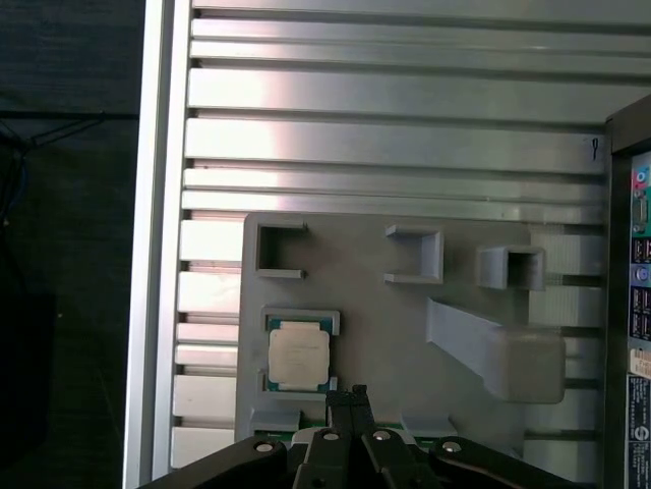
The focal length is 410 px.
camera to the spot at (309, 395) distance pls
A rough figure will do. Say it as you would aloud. Twenty-nine centimetres.
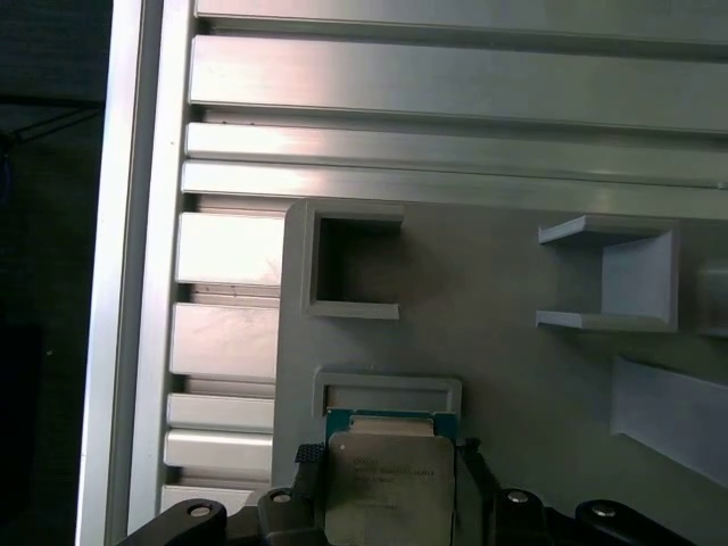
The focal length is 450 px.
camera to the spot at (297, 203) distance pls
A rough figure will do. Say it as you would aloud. Twenty centimetres.
